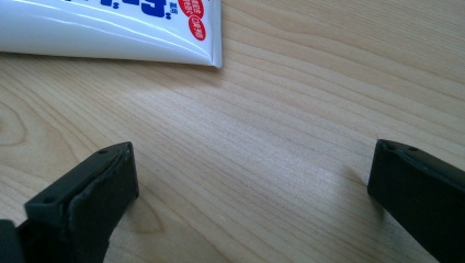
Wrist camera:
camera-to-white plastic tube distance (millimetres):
113
